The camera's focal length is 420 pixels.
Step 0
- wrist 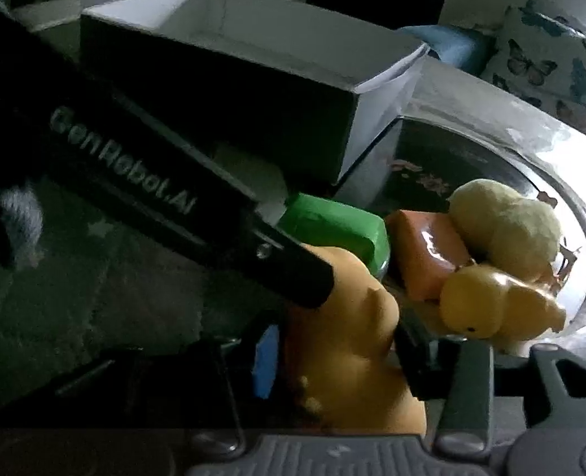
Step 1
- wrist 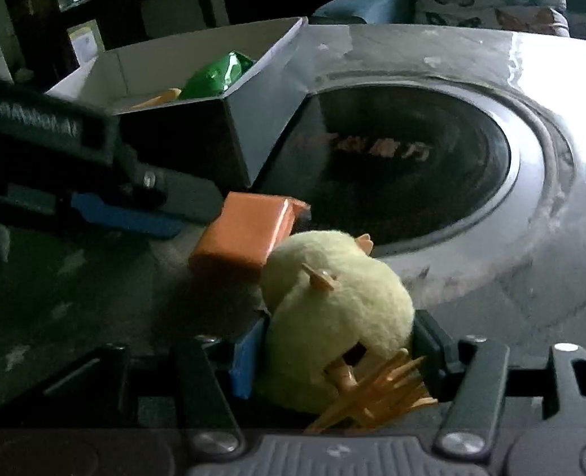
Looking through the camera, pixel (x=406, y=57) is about 432mm away.
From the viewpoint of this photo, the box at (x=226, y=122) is 254mm away.
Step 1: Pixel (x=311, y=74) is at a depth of 396mm.
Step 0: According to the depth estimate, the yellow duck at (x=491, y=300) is 184mm from the camera.
